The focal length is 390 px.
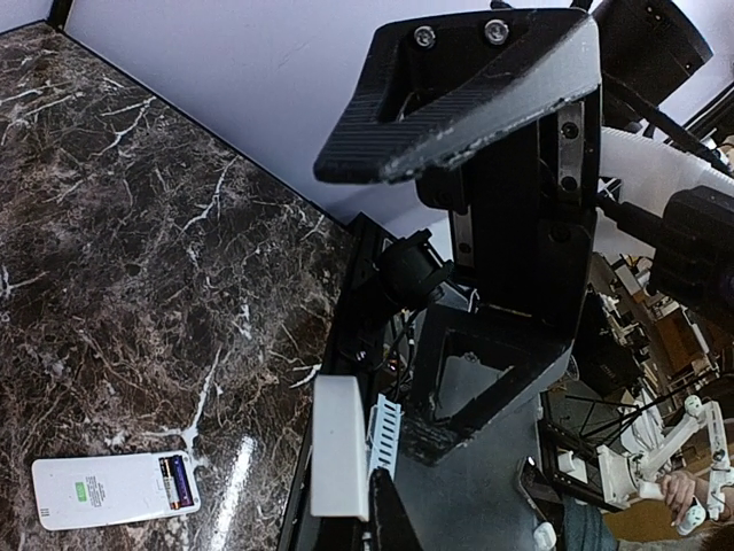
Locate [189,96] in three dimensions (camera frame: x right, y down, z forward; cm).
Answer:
(-29.7, -31.8, 60.4)

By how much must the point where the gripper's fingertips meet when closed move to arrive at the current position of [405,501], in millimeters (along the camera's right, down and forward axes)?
(55, 213, 324)

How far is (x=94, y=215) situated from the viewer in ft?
1.183

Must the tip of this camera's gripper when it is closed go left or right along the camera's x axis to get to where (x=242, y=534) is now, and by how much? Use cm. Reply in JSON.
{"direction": "left", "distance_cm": 10.4}

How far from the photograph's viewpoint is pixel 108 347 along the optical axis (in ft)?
1.001

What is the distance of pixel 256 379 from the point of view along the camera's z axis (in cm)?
39.3

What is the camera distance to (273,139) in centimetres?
64.3

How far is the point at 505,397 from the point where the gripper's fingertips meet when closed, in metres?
0.063

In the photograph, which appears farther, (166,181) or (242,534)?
(166,181)

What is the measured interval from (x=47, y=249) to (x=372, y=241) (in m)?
0.504

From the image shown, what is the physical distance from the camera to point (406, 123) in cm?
6.5

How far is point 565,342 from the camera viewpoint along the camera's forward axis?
142 millimetres

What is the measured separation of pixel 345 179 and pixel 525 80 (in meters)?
0.043

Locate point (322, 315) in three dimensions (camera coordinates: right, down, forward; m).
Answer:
(-0.045, 0.050, 0.510)

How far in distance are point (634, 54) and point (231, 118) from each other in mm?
634

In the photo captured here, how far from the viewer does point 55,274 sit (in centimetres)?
30.0

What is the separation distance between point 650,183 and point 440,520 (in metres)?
0.468

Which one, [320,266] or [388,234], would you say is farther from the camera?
[388,234]

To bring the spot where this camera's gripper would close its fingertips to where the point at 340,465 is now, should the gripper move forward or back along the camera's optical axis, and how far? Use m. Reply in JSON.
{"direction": "back", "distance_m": 0.021}

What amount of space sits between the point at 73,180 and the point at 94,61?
0.928 feet

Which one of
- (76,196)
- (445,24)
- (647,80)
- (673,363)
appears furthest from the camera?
(673,363)

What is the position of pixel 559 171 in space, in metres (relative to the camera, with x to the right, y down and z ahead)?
(0.070, -0.036, 0.121)

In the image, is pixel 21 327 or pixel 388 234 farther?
pixel 388 234

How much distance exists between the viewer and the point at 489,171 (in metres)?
0.134

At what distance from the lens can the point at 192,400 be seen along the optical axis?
13.18 inches

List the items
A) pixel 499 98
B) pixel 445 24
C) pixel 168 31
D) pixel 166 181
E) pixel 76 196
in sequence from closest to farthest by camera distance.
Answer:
pixel 499 98 < pixel 445 24 < pixel 76 196 < pixel 166 181 < pixel 168 31

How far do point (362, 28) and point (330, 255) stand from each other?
350 mm
